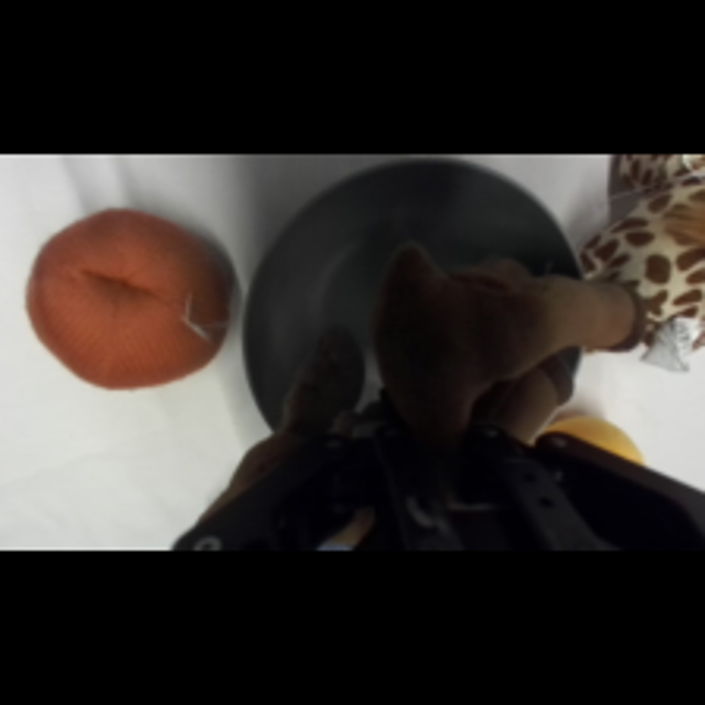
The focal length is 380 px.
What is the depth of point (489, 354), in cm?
12.0
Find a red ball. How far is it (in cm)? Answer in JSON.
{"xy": [130, 297], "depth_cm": 16.6}
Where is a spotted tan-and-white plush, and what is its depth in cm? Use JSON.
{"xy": [659, 237], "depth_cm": 18.8}
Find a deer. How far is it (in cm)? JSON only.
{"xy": [473, 338], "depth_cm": 12.0}
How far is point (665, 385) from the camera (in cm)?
27.8
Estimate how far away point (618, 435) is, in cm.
25.4
